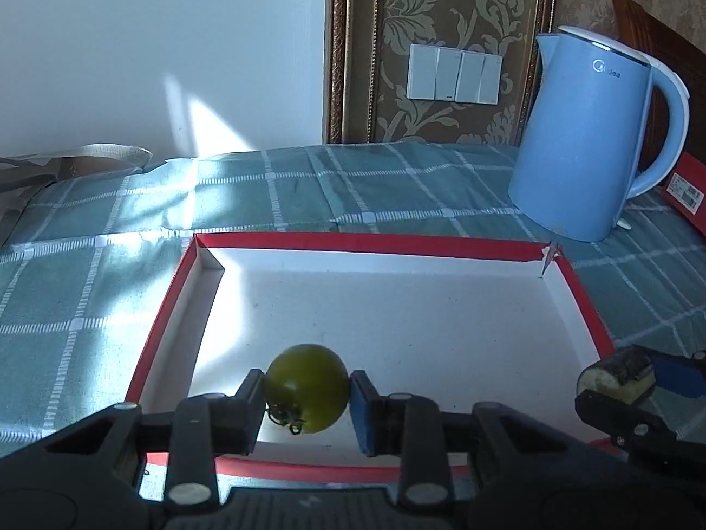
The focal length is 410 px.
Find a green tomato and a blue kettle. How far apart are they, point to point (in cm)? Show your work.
Green tomato: pixel (308, 394), depth ~ 13.6 cm
Blue kettle: pixel (587, 136), depth ~ 33.6 cm
Gap in the image plane ~ 35.6 cm
Depth gap = 33.6 - 13.6 = 20.0 cm
Distance = sqrt(gap in the image plane**2 + depth gap**2) = sqrt(35.6**2 + 20.0**2) = 40.8 cm
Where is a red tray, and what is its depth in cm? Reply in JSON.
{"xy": [170, 305], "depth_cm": 27.3}
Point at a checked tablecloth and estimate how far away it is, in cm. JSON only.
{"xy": [50, 272], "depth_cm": 33.1}
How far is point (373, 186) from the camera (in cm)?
45.5
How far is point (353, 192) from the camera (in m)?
0.440
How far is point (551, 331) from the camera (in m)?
0.283
